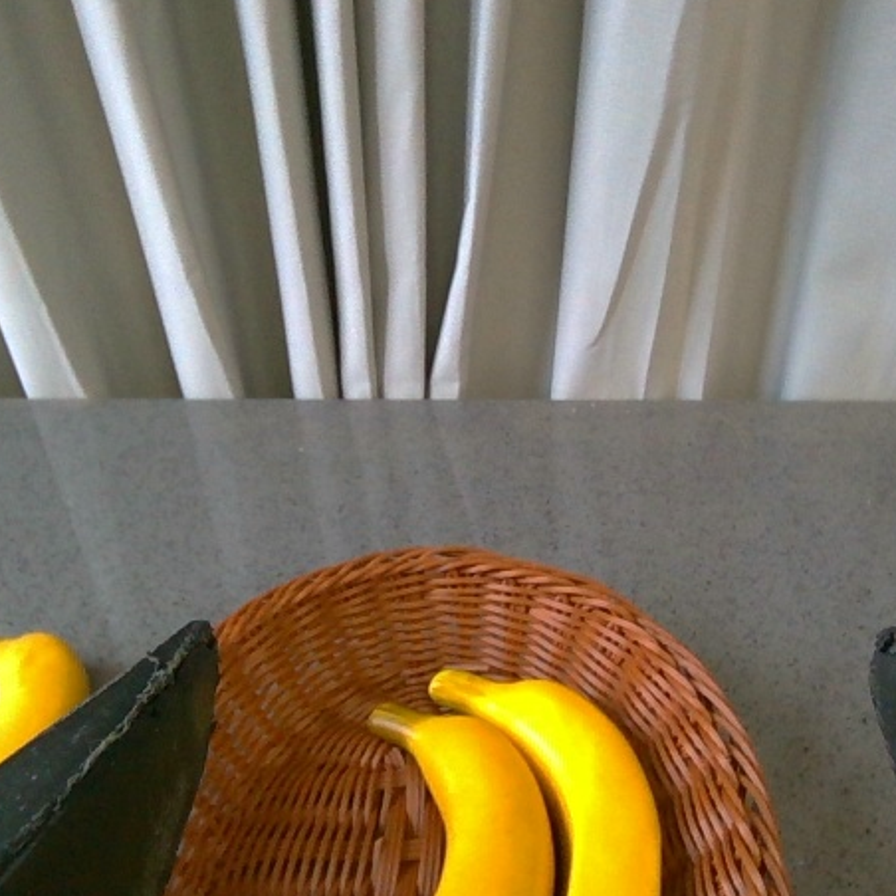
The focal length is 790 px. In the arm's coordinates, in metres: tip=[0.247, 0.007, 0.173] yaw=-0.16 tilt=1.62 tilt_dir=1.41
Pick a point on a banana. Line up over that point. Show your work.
Banana: at (14, 700)
Spot straight below the gripper: below the picture
Offset right in the picture ≈ -0.222 m
Offset up in the picture ≈ 0.187 m
Picture right, in the arm's axes = (cos(yaw), sin(yaw)) = (cos(-0.16), sin(-0.16)) = (0.987, -0.159)
Picture up, in the arm's axes = (-sin(yaw), cos(yaw)) = (0.159, 0.987)
Move = offset right × picture right + offset up × picture up = -0.222 × (0.987, -0.159) + 0.187 × (0.159, 0.987) = (-0.189, 0.220) m
Goal = tip + move = (0.247, 0.007) + (-0.189, 0.220) = (0.058, 0.227) m
Length of the move = √((-0.189)² + 0.220²) = 0.290 m
Lined up already (within 0.02 m)? 0.290 ≥ 0.02, so no
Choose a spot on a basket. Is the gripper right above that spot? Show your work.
Basket: at (678, 720)
Spot straight below the gripper: below the picture
Offset right in the picture ≈ 0.066 m
Offset up in the picture ≈ 0.155 m
Picture right, in the arm's axes = (cos(yaw), sin(yaw)) = (cos(-0.16), sin(-0.16)) = (0.987, -0.159)
Picture up, in the arm's axes = (-sin(yaw), cos(yaw)) = (0.159, 0.987)
Move = offset right × picture right + offset up × picture up = 0.066 × (0.987, -0.159) + 0.155 × (0.159, 0.987) = (0.090, 0.142) m
Goal = tip + move = (0.247, 0.007) + (0.090, 0.142) = (0.337, 0.149) m
Length of the move = √(0.090² + 0.142²) = 0.168 m
Lined up (within 0.02 m)? 0.168 ≥ 0.02, so no
